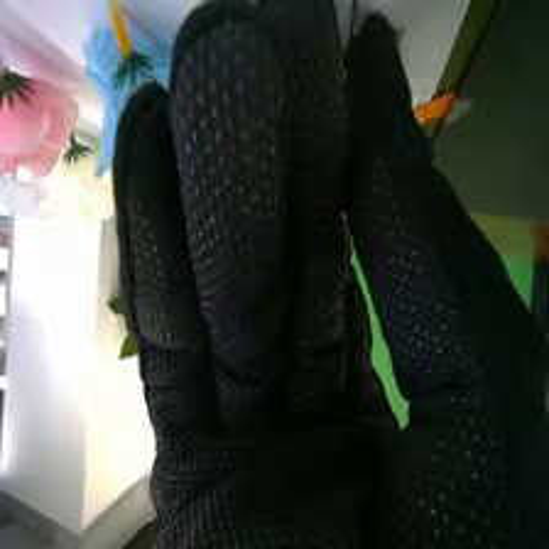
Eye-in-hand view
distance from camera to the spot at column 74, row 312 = 2.60 metres
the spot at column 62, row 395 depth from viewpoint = 2.59 metres
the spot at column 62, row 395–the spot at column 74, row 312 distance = 0.46 metres
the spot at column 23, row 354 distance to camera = 2.66 metres
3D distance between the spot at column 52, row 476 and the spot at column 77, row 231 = 1.32 metres
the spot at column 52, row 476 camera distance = 2.58 metres
